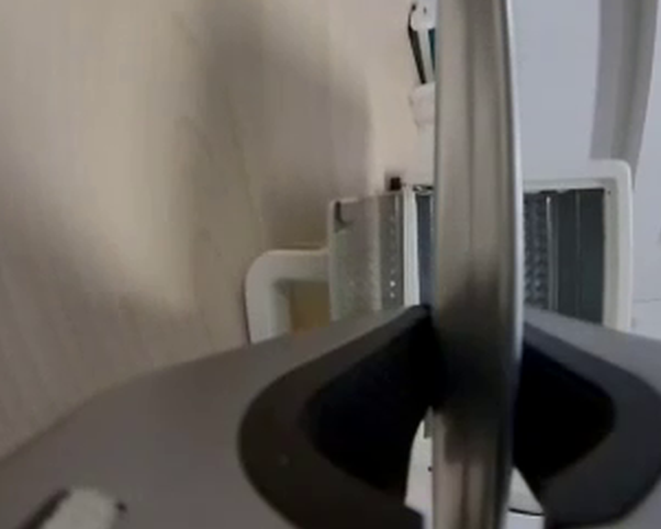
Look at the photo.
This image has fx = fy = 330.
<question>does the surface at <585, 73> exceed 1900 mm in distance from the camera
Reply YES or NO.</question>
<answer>NO</answer>
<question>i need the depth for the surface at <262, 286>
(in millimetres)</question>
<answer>172 mm</answer>
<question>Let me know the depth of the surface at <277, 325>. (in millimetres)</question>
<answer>178 mm</answer>
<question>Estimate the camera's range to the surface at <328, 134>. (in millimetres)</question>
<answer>238 mm</answer>
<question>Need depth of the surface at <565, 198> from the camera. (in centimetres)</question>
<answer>29.6 cm</answer>
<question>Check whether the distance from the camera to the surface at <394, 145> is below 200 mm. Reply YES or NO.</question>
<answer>NO</answer>
